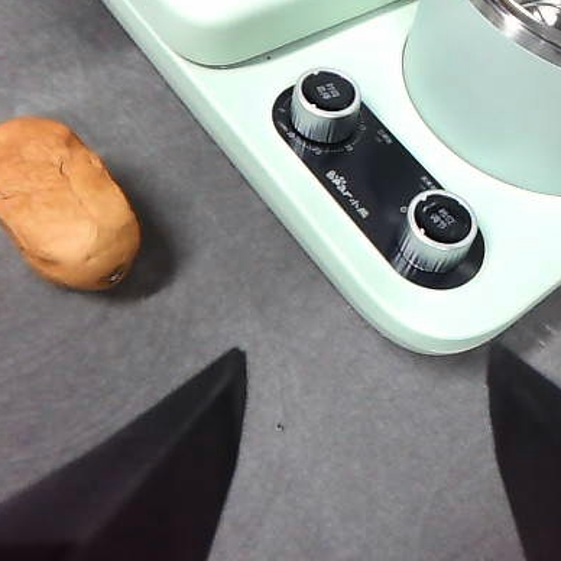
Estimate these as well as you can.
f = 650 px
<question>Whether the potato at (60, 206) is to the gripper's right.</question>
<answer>Nope</answer>
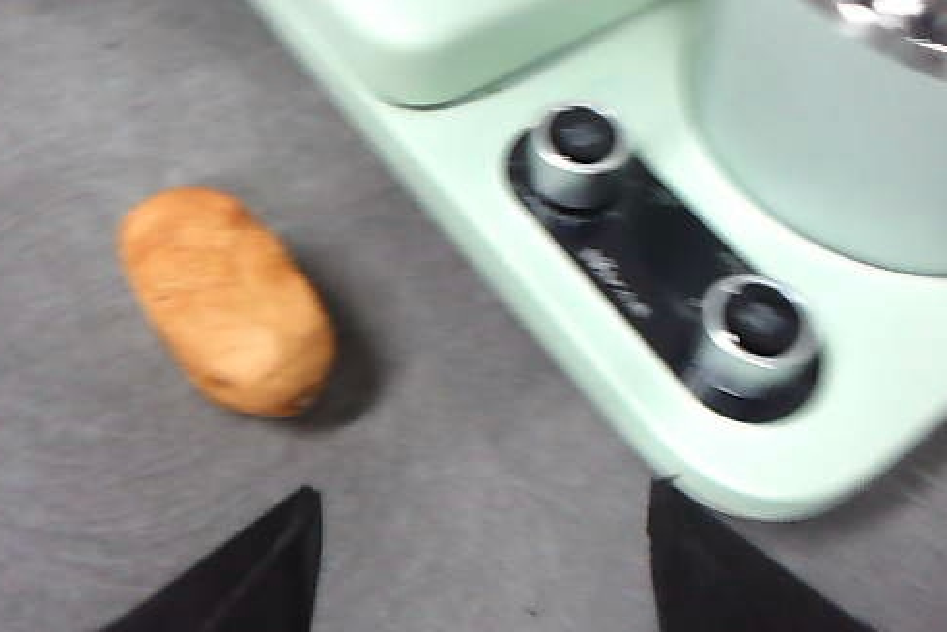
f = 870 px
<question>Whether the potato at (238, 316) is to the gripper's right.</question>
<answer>Nope</answer>
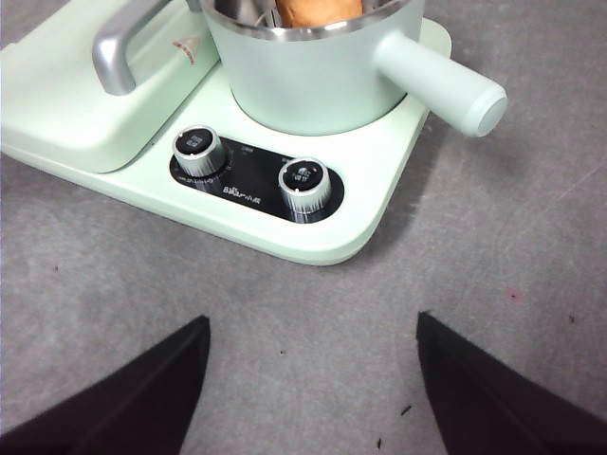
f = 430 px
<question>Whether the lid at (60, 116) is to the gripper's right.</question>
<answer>Nope</answer>
